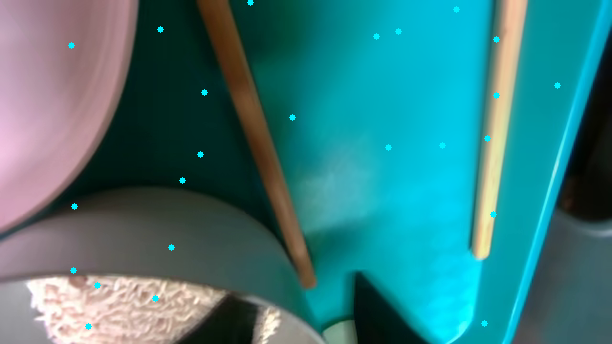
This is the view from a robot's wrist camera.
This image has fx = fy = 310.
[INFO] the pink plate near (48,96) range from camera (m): 0.083
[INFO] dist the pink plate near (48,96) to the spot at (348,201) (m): 0.100
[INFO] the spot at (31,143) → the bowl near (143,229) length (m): 0.048
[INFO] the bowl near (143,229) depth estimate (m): 0.074
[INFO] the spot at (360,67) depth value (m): 0.094
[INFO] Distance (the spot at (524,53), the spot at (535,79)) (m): 0.009
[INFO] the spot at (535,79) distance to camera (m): 0.098
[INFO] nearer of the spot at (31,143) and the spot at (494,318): spot at (31,143)
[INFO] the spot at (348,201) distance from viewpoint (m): 0.122
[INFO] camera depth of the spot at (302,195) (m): 0.118
